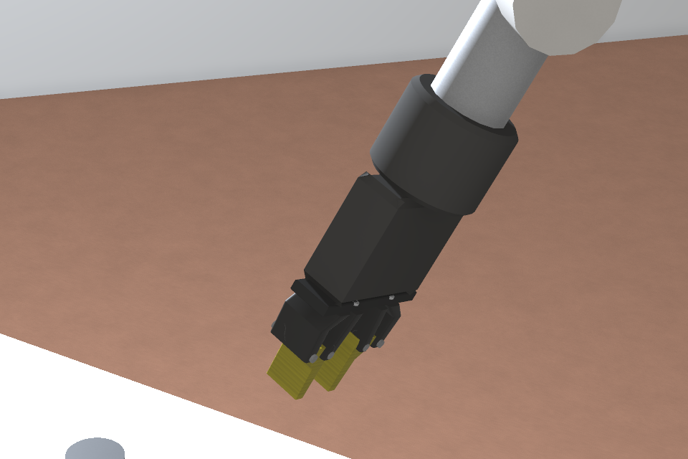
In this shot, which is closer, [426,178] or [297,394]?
[426,178]

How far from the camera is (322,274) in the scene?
0.815 meters

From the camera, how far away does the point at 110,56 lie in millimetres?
4118

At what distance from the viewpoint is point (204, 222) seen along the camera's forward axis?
3.576 m

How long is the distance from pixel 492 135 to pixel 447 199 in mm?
37

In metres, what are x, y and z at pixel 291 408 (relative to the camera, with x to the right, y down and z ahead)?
(-0.093, 0.315, 2.989)

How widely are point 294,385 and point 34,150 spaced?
10.104 feet

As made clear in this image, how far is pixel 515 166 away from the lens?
3872mm

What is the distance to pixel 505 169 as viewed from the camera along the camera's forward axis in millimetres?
3854

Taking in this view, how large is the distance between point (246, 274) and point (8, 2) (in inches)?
40.72

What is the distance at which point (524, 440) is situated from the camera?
2932 millimetres

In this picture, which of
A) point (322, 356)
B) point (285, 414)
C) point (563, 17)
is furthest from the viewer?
point (285, 414)

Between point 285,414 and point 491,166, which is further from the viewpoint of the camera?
point 285,414

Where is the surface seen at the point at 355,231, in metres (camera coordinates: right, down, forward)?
(0.006, 0.001, 0.803)

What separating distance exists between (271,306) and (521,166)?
0.852 meters

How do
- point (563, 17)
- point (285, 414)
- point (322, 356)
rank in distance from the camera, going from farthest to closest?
point (285, 414)
point (322, 356)
point (563, 17)

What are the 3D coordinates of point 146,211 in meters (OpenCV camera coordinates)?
(-0.421, -0.039, 3.611)

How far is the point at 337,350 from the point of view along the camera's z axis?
0.870m

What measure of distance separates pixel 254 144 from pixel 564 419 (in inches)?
48.05

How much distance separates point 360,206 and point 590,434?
2227 mm

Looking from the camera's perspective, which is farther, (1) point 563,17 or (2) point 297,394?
(2) point 297,394

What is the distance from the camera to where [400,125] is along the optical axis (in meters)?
0.798

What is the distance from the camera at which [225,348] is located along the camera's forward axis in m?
3.152
